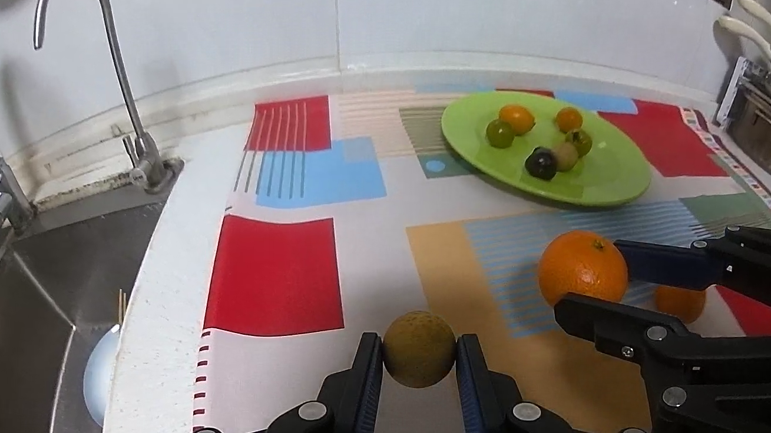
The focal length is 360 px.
[request] In image coordinates, is the yellowish fruit at pixel (417, 340) located right or left of the green plate at pixel (614, 172)?
[reply] left
[request] Does the width of the yellowish fruit at pixel (417, 340) fall short of 2 inches? Write 1 for yes and 0 for no.
[reply] 1
[request] To be at the yellowish fruit at pixel (417, 340), must the green plate at pixel (614, 172) go farther from the camera or closer to it?
[reply] closer
